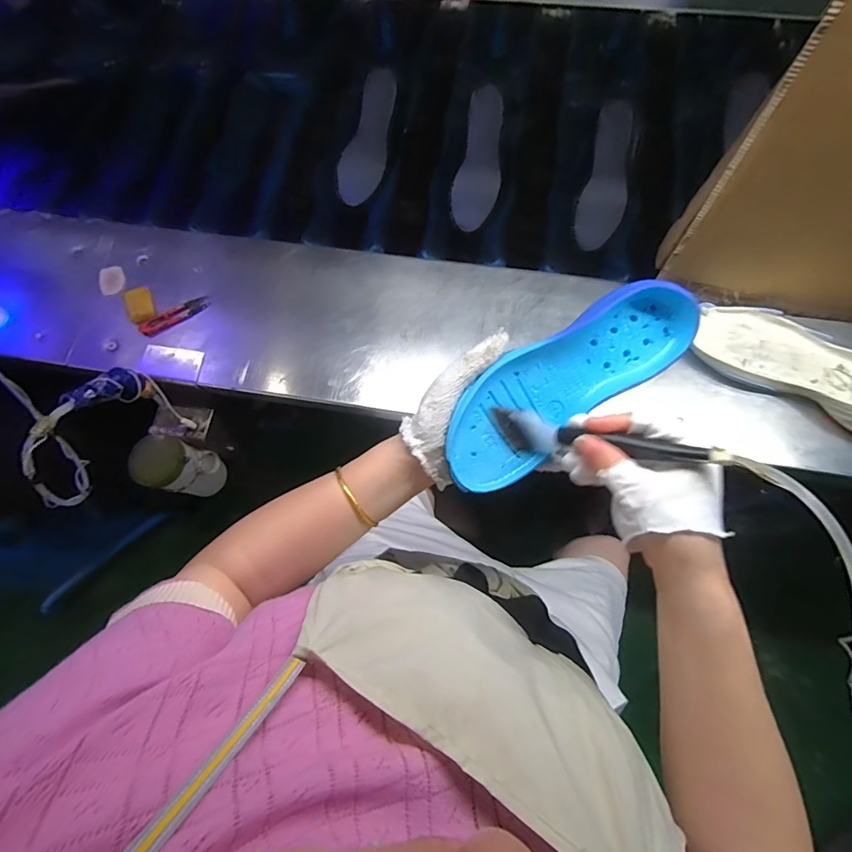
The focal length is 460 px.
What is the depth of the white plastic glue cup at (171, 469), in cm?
70.3
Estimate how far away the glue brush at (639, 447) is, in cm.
33.7
